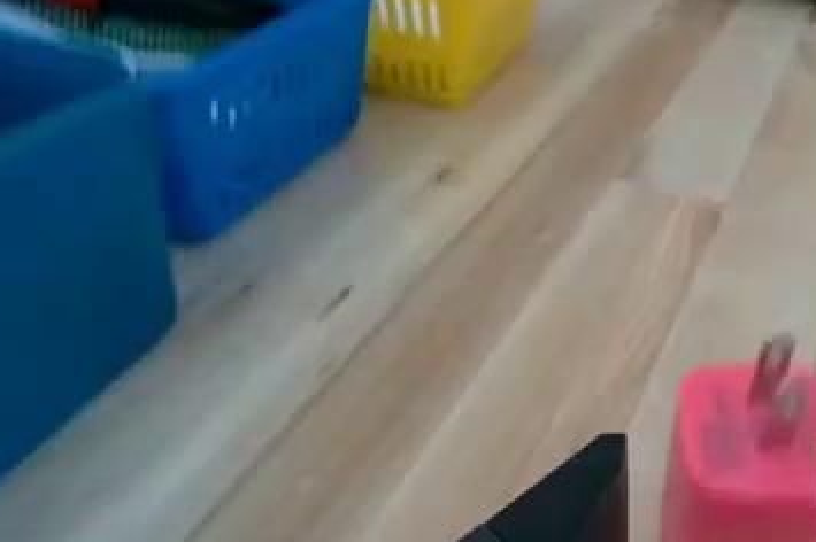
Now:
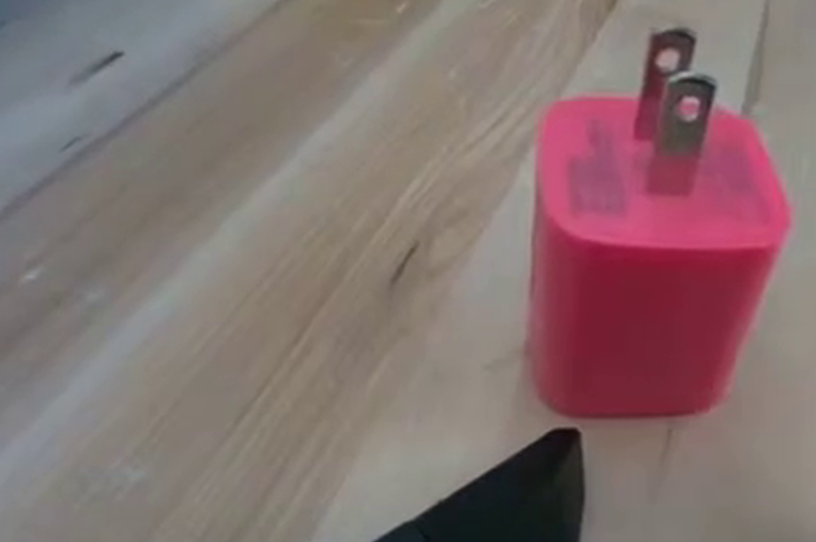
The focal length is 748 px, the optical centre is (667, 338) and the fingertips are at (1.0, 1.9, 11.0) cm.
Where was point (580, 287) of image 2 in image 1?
[706, 522]
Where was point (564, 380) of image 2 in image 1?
out of view
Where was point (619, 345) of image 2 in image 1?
out of view
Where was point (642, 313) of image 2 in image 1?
[751, 538]
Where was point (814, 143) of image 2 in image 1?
out of view
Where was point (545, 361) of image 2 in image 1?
out of view
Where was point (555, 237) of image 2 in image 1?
[690, 485]
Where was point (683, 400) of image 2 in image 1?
out of view
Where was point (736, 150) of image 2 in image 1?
out of view
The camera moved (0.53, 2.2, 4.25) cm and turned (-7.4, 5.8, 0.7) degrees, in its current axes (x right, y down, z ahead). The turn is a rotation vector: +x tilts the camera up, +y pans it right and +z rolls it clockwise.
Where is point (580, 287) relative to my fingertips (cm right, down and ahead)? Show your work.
In image 1: (706, 522)
Lens distortion: small
Corrected for the turn = (706, 522) rotated by (7.4, -5.8, -0.7) degrees = (632, 422)
Shift in y = 422 - 287 = 135 px
Pixels from centre = 422 - 338 = 84 px
Depth = (focal length * move down - pixels from centre * move ahead) / shift = (748 * 2.2 - 84 * 4.25) / 135 = (1645.6 - 357) / 135 = 1288.6 / 135 = 9.5 cm
Right of the camera = (x - centre x) * depth / focal length = (580 - 667) * 9.5 / 748 = -1.1 cm
Down from the camera = (y - centre y) * depth / focal length = (287 - 338) * 9.5 / 748 = -0.6 cm
Offset = (right, down, depth) - fingertips = (-1.1, -0.6, 9.5) - (1.0, 1.9, 11.0) = (-2.1, -2.5, -1.5) cm
Would the fingertips close on that exact spot? no
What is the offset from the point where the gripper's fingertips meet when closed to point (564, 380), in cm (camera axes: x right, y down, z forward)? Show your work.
In image 1: out of view, so can't triangulate
Depth by eye ~ 11.2 cm
Right of the camera = (x - centre x) * depth / focal length = (564 - 667) * 11.2 / 748 = -1.5 cm
Down from the camera = (y - centre y) * depth / focal length = (380 - 338) * 11.2 / 748 = 0.6 cm
Offset = (right, down, depth) - fingertips = (-1.5, 0.6, 11.2) - (1.0, 1.9, 11.0) = (-2.5, -1.3, 0.2) cm
Would the fingertips close on that exact spot? maybe
